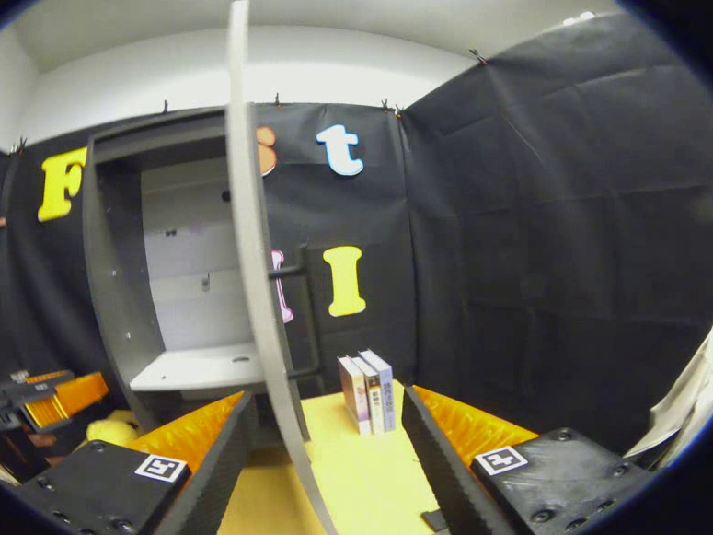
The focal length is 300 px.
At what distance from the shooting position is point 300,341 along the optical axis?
1.078m

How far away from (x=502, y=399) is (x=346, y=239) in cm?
92.1

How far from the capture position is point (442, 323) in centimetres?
117.8

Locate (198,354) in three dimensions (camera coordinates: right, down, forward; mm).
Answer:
(-403, 259, 654)

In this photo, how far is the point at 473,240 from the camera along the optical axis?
994 millimetres

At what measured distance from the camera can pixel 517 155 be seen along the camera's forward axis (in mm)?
752

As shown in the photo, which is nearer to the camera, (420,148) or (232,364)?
(232,364)

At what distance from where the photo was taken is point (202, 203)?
28.76 inches

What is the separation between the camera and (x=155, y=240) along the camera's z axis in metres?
0.681

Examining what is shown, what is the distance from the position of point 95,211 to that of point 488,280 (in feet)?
3.741

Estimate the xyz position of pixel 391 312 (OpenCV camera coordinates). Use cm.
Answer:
(14.9, 21.4, 121.6)

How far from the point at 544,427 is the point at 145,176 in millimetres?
1565

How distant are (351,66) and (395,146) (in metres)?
0.642

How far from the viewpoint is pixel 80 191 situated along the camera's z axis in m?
0.698

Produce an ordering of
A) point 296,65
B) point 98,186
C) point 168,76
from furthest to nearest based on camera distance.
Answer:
1. point 296,65
2. point 168,76
3. point 98,186

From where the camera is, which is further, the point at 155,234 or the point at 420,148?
the point at 420,148

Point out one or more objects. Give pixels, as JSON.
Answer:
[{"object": "table", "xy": [368, 485]}, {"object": "door", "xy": [258, 292]}]

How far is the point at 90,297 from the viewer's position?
69.6 centimetres
